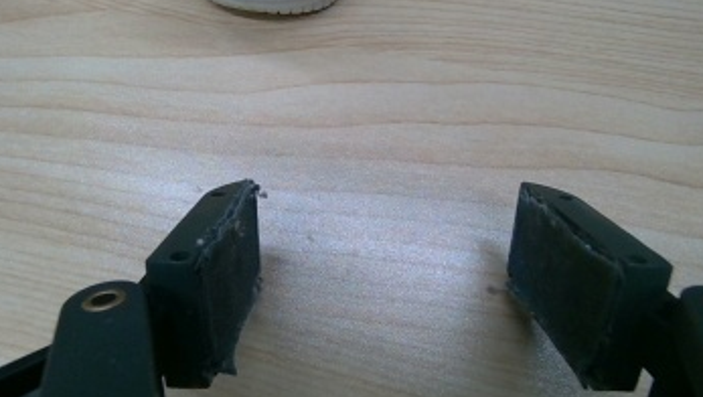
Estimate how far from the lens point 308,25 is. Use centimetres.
14.9cm
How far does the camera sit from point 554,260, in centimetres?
7.7cm
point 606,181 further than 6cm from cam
yes
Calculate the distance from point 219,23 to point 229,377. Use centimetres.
11.3cm
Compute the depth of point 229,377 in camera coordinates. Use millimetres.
95mm
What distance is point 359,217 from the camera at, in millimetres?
115mm
